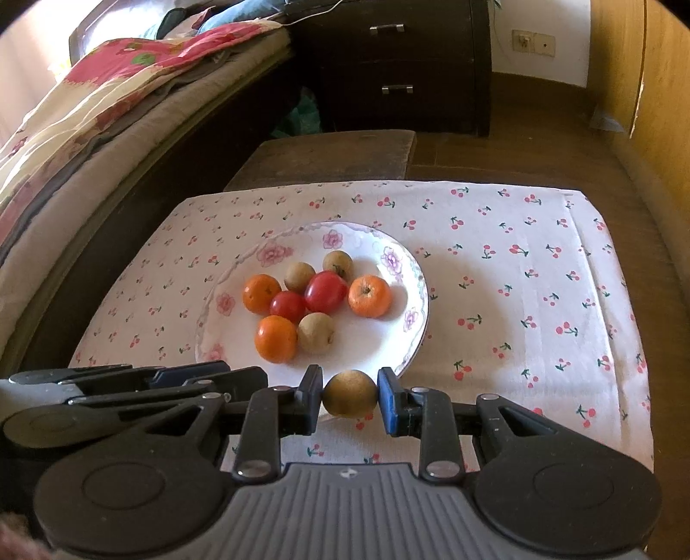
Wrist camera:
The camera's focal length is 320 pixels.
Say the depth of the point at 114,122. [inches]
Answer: About 13.9 in
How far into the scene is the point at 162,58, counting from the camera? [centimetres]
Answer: About 52.2 cm
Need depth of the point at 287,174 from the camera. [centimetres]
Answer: About 42.9 cm
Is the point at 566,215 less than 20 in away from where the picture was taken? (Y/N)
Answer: Y
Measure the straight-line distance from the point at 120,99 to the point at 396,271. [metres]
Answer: About 0.510 m
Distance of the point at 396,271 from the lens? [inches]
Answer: About 9.9 in
